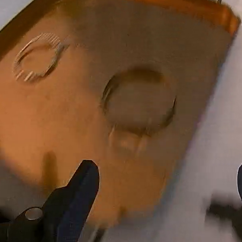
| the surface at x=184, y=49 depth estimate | 23 cm |
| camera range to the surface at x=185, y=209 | 16 cm |
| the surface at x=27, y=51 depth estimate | 26 cm |
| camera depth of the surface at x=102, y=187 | 17 cm |
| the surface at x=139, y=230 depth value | 15 cm |
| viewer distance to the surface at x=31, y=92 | 23 cm |
